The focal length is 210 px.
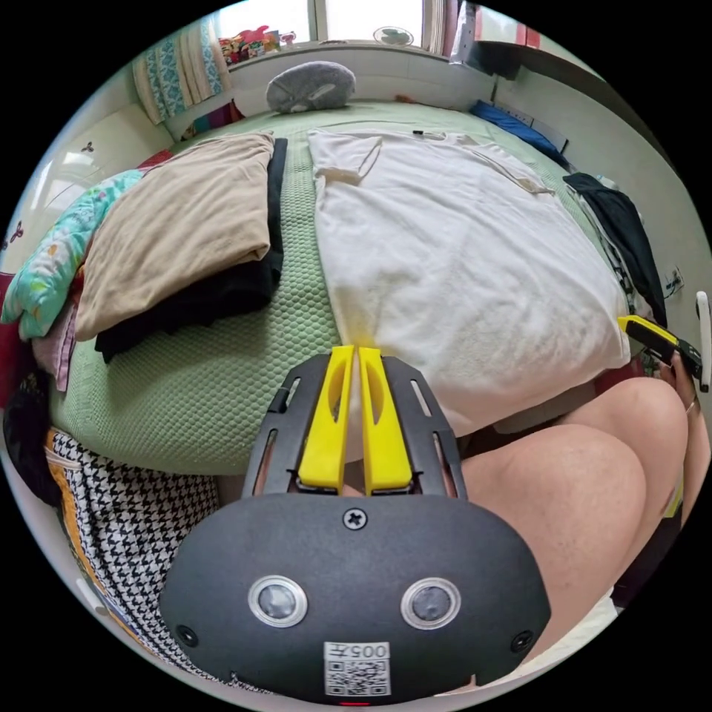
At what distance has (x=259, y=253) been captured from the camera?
0.507ft

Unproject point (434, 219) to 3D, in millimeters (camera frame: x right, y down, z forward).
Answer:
(97, -182, 222)

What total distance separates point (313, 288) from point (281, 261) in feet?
0.187

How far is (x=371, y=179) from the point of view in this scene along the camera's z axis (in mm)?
254

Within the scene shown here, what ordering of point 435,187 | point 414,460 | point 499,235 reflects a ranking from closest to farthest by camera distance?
point 414,460 → point 499,235 → point 435,187

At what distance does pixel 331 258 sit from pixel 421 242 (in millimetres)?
105

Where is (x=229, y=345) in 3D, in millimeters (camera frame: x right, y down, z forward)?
(-135, -16, 191)

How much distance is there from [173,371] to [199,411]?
59 millimetres

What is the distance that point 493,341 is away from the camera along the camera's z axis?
0.183 m

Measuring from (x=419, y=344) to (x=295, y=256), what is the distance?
171 mm

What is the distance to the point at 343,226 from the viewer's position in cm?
21.9

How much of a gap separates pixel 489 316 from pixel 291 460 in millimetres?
212

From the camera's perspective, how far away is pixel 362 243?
0.211 metres

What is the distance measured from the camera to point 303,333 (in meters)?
0.196

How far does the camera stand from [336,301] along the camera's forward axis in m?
0.198

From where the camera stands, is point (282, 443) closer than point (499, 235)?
Yes

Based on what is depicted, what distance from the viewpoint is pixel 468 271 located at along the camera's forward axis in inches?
7.76

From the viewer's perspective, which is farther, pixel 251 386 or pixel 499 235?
pixel 499 235

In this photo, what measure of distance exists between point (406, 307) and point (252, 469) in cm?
17.6

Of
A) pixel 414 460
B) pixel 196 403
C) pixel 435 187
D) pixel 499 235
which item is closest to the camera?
pixel 414 460

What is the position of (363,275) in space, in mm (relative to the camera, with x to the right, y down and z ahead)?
(4, -86, 200)

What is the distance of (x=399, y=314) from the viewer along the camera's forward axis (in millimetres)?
189

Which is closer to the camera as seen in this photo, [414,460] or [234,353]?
[414,460]
